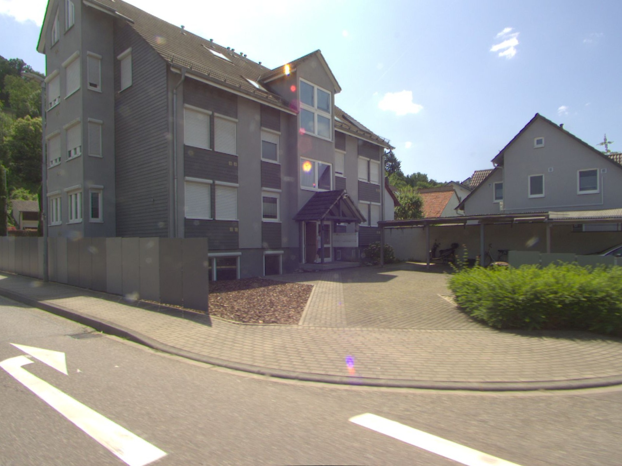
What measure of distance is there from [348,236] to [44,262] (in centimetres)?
1254

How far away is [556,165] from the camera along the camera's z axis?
75.6ft

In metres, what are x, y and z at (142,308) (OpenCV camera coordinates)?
(-3.62, 1.56, 8.33)

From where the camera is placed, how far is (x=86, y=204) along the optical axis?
15927mm

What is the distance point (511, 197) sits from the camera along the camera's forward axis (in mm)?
24719

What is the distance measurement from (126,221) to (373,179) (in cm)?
1452

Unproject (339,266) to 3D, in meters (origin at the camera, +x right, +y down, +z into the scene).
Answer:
(1.33, 1.52, 17.89)

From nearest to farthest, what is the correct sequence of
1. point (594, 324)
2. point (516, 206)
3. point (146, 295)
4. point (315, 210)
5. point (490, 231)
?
point (594, 324) → point (146, 295) → point (315, 210) → point (490, 231) → point (516, 206)

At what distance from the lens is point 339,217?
20.0 m

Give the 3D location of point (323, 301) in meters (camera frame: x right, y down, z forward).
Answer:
(0.31, 1.59, 9.12)

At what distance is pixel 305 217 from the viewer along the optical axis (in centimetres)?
1737

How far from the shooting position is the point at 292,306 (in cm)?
857

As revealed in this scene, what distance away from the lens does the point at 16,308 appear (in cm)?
884

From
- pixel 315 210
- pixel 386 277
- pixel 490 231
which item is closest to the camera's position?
pixel 386 277

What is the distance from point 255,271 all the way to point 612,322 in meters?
13.1

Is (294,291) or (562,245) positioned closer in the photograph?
(294,291)

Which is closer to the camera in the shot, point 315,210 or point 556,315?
point 556,315

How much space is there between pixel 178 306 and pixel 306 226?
44.0 feet

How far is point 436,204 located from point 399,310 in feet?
129

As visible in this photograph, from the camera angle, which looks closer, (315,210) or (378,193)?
(315,210)

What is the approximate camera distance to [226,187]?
51.9 feet

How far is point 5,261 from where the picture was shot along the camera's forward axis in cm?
1661

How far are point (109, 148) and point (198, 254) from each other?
11.6 m
